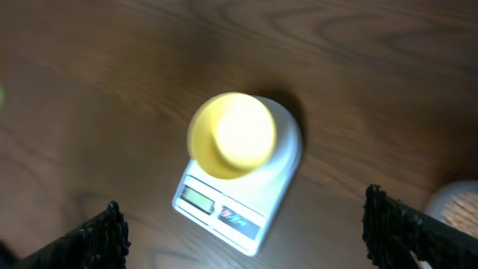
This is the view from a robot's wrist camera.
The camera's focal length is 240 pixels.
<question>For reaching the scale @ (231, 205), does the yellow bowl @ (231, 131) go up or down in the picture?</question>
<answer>down</answer>
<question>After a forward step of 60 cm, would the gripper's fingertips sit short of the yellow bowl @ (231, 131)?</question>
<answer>no</answer>
